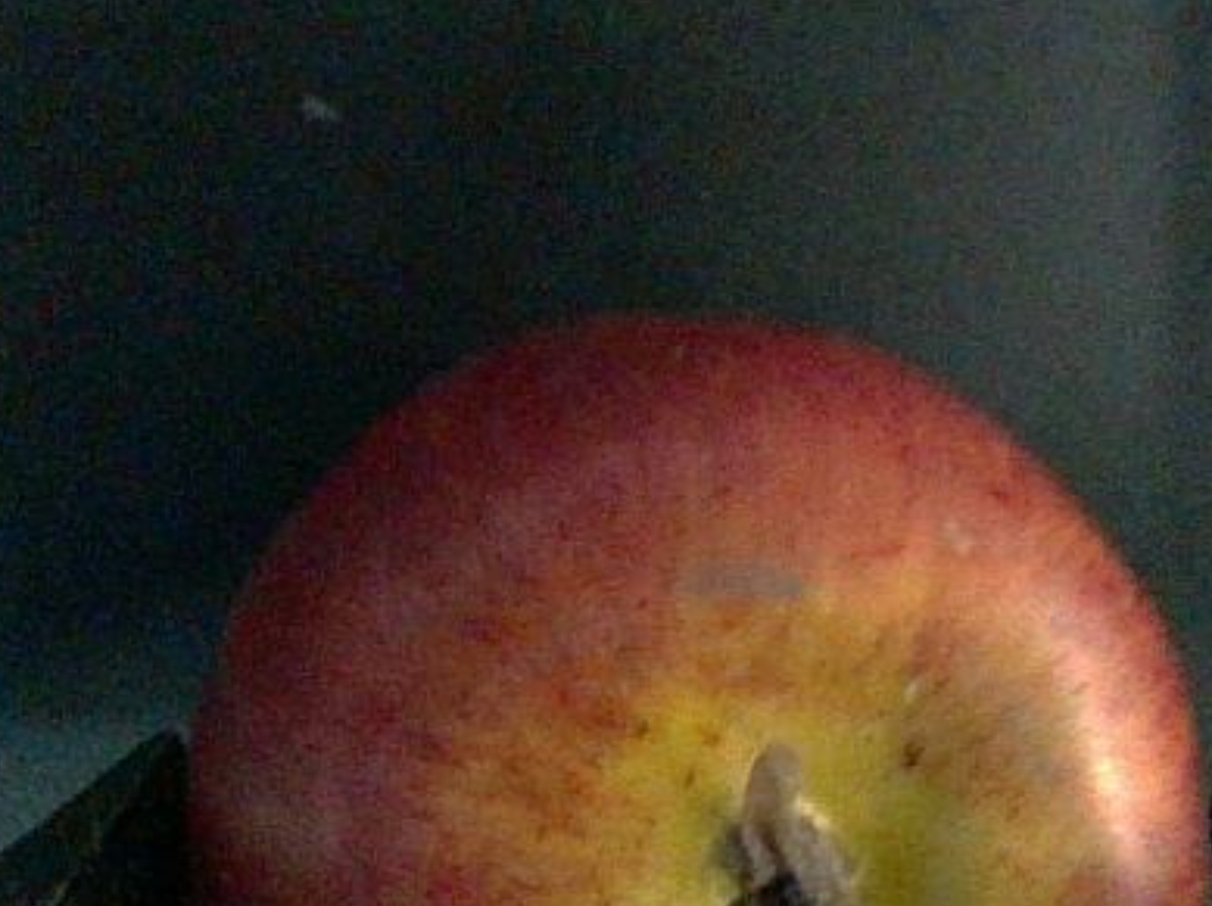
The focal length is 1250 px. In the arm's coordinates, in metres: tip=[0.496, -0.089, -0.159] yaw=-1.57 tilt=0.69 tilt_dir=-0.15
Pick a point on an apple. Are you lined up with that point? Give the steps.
Apple: pixel (696, 811)
Spot straight below the gripper: (698, 787)
Error right in the picture ~ -0.006 m
Error up in the picture ~ 0.001 m
Picture right, in the arm's axes = (cos(yaw), sin(yaw)) = (cos(-1.57), sin(-1.57)) = (0.001, -1.000)
Picture up, in the arm's axes = (-sin(yaw), cos(yaw)) = (1.000, 0.001)
Move = error right * picture right + error up * picture up = -0.006 * (0.001, -1.000) + 0.001 * (1.000, 0.001) = (0.001, 0.006) m
Goal = tip + move = (0.496, -0.089) + (0.001, 0.006) = (0.497, -0.083) m
Distance to move = sqrt(0.001**2 + 0.006**2) = 0.006 m
Lined up (within 0.02 m)? 0.006 < 0.02, so yes
